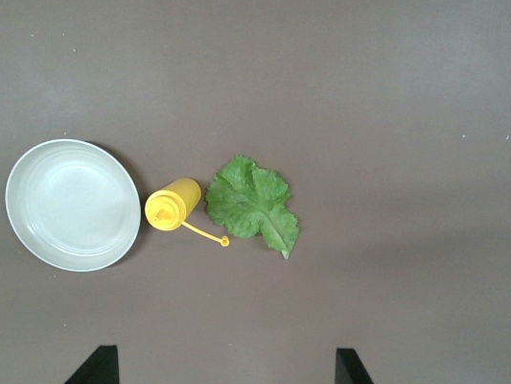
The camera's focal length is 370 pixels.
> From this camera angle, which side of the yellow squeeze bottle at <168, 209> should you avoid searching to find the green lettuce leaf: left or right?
Left.
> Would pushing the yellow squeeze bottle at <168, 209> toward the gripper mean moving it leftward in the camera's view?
No.
